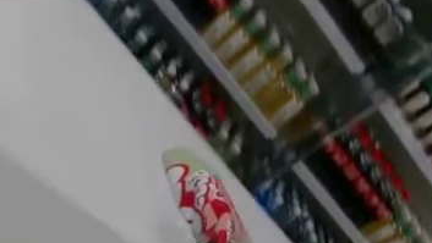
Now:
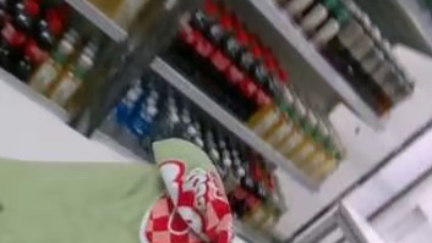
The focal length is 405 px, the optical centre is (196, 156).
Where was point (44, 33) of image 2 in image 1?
[209, 121]
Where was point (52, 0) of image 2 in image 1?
[218, 93]
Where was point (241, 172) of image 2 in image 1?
out of view
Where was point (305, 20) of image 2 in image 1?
out of view
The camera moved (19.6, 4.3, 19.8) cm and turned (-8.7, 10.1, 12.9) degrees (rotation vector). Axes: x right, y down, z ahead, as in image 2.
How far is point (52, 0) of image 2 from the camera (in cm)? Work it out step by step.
In image 1: (218, 93)
Lens distortion: small
Without the rotation = (218, 93) rotated by (8.7, -10.1, -12.9) degrees = (124, 32)
Shift in x = 124 - 52 = 72 px
Pixels from centre = 124 - 196 = -72 px
Depth = (focal length * move right - pixels from centre * move ahead) / shift = (405 * 19.6 - (-72) * 19.8) / 72 = (7938 - (-1425.6)) / 72 = 9363.6 / 72 = 130.1 cm
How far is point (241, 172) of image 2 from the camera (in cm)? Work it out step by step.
In image 1: out of view, so can't triangulate
Estimated depth ≈ 156.6 cm
